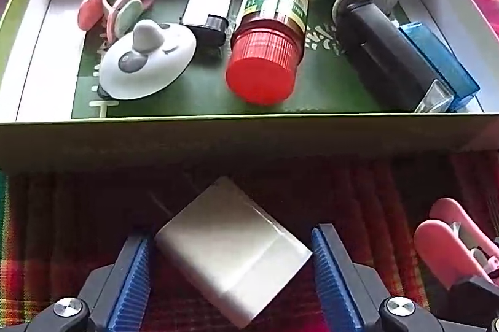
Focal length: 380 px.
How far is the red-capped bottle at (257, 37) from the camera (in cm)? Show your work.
True size ≈ 3.0 cm
Edge pixels: (232, 33), (304, 45)
Size in pixels = √((304 − 232)² + (45 − 33)²) = 73 px
Depth = focal length × true size / size in pixels = 380 × 3.0 / 73 = 15.6 cm
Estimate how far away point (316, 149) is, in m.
0.137
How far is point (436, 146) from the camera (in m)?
0.152
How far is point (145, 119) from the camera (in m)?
0.110
